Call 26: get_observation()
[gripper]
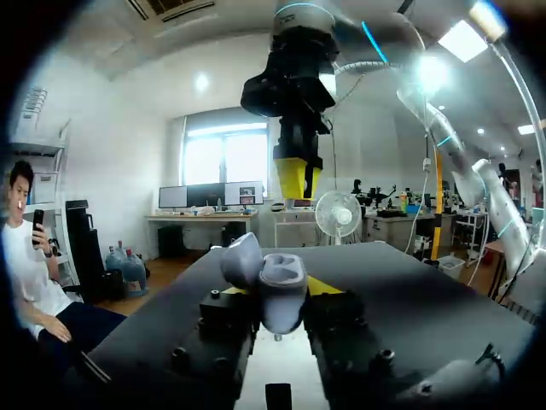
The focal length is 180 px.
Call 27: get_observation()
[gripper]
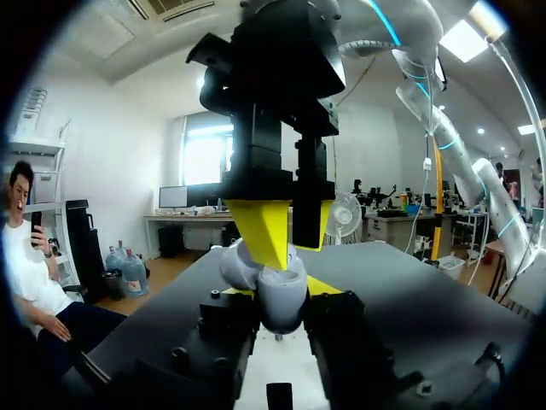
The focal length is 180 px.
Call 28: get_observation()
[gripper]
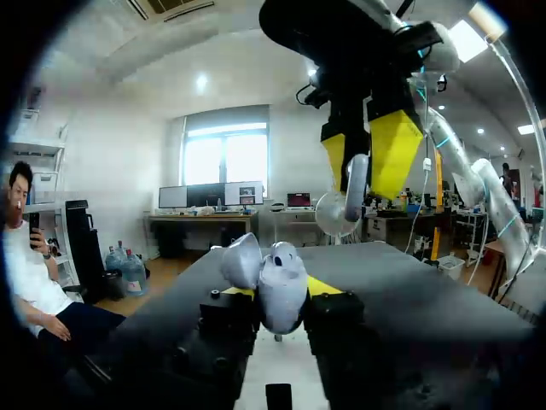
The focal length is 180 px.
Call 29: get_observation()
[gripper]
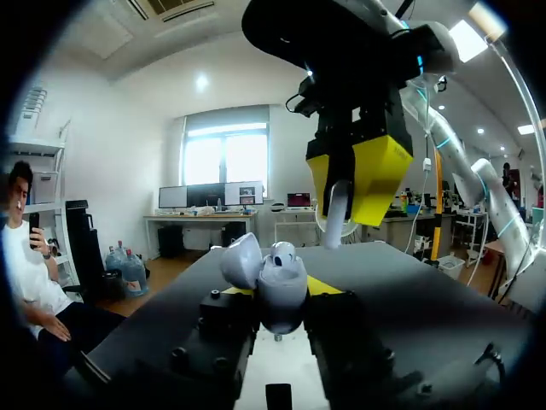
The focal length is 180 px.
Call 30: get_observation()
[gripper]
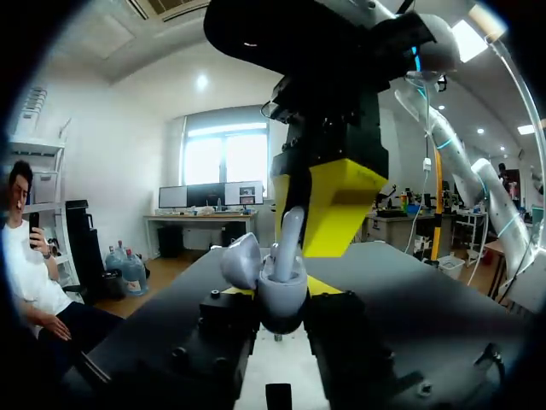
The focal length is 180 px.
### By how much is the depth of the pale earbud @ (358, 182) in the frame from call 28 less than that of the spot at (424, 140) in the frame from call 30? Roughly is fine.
2.4 metres

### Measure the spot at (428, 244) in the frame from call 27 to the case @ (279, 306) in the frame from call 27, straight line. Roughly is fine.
1.8 metres

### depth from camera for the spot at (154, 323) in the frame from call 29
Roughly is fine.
0.2 metres

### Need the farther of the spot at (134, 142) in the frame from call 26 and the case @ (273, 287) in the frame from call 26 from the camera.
The spot at (134, 142) in the frame from call 26

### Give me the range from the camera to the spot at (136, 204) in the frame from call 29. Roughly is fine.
2.0 metres

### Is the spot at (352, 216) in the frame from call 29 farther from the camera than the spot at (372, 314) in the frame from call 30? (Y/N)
N

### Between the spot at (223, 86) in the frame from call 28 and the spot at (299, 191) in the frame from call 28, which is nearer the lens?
The spot at (223, 86) in the frame from call 28

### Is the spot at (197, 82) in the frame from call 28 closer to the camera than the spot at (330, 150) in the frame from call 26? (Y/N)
Y

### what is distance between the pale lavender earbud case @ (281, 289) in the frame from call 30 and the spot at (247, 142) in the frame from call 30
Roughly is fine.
3.2 metres

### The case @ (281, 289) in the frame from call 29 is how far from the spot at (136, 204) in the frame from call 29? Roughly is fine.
2.9 metres

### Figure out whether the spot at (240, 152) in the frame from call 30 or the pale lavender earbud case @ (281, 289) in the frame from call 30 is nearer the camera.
The pale lavender earbud case @ (281, 289) in the frame from call 30

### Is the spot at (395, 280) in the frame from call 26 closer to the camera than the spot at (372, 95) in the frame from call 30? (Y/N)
N

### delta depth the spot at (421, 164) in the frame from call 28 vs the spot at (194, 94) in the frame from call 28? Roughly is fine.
0.4 metres

